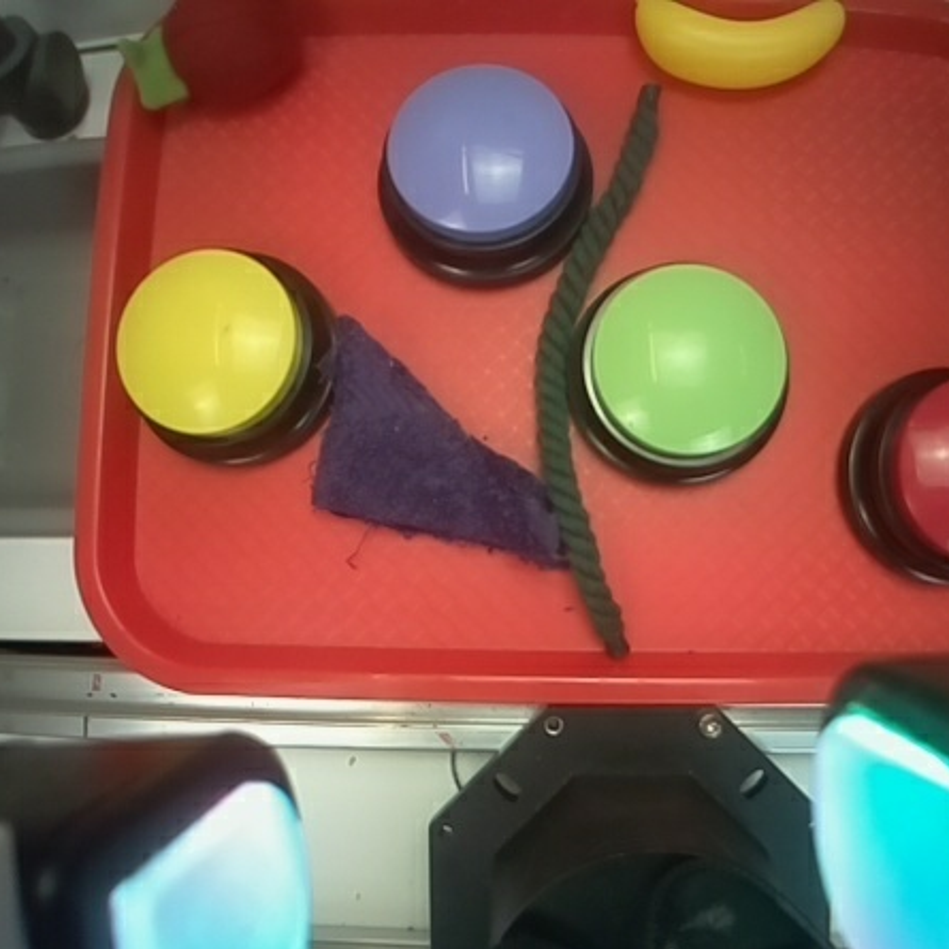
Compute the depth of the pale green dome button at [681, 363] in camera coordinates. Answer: 26.1 cm
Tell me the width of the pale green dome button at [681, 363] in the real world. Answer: 7.9 cm
